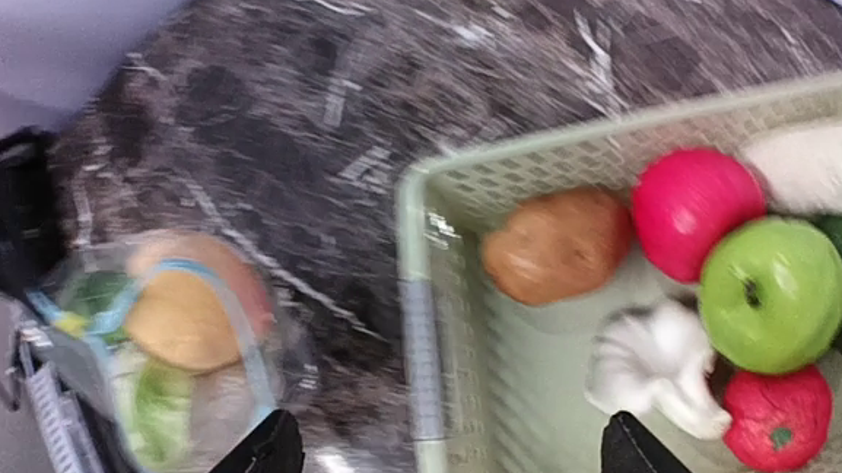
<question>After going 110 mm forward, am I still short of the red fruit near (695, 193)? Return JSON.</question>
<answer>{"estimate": true}</answer>
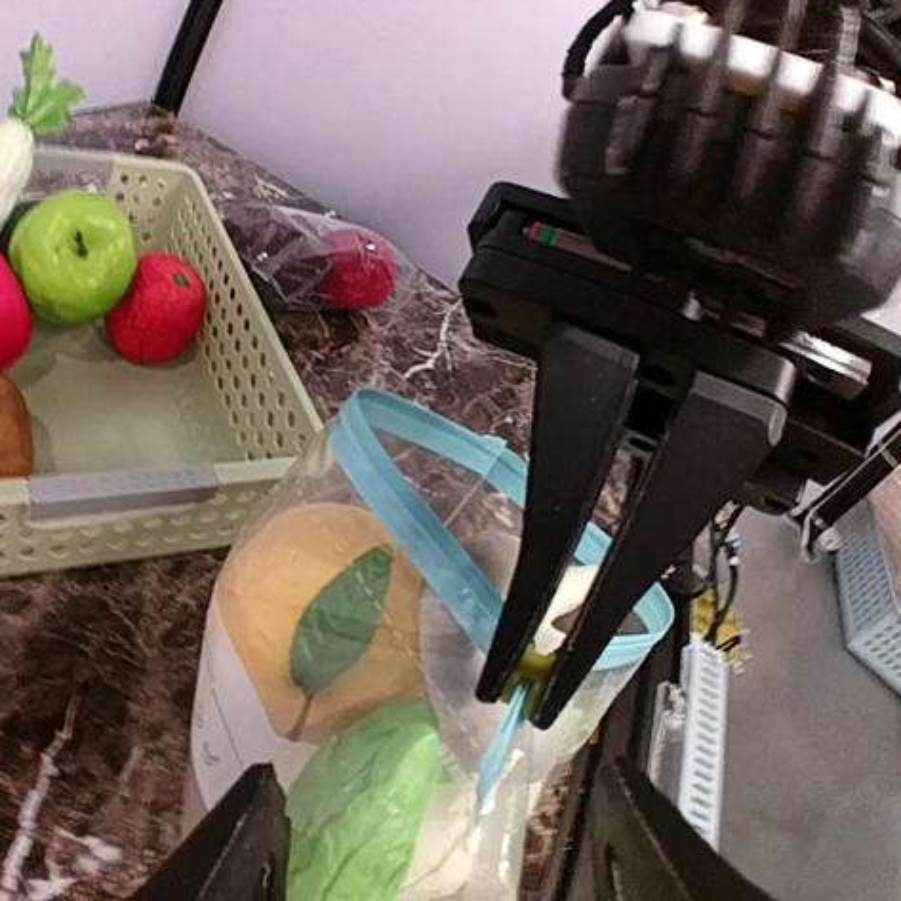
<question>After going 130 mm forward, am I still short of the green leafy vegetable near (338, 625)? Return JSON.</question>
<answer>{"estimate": false}</answer>
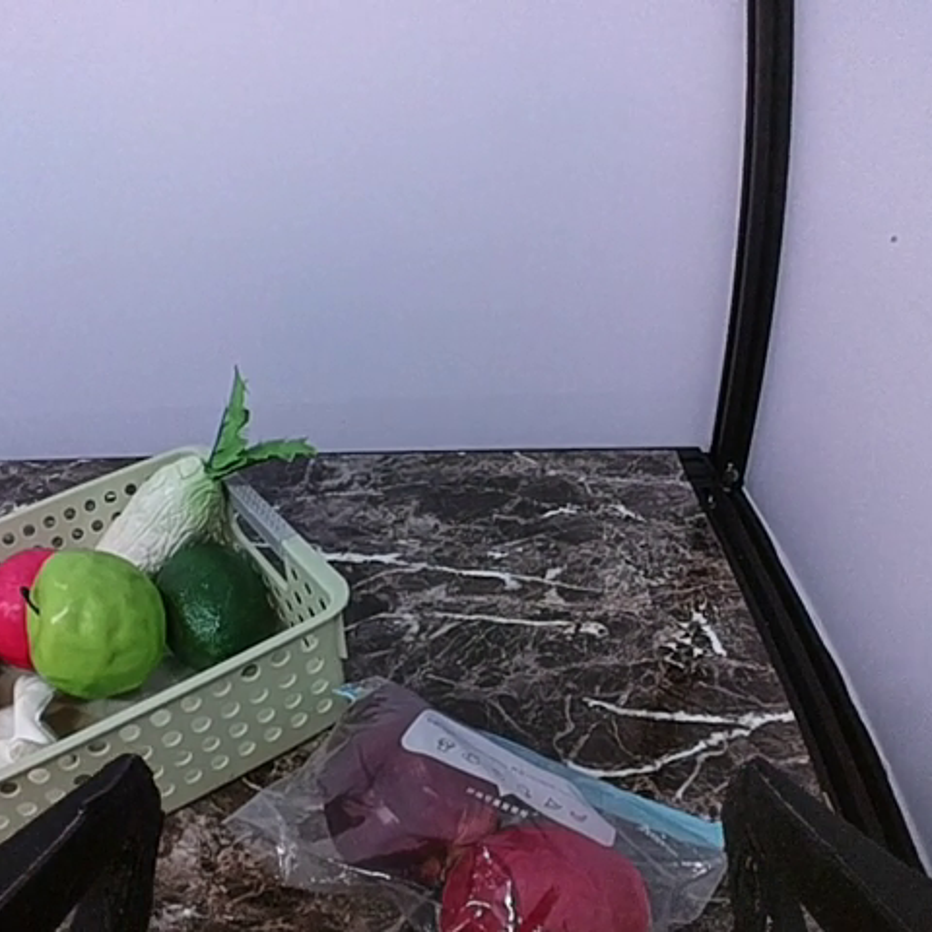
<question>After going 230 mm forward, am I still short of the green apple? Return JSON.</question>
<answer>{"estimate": false}</answer>
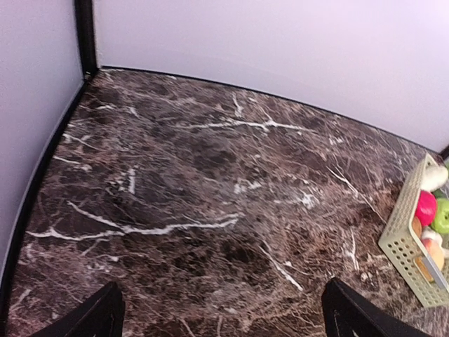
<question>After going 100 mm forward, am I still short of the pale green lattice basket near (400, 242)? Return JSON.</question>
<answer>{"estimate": true}</answer>
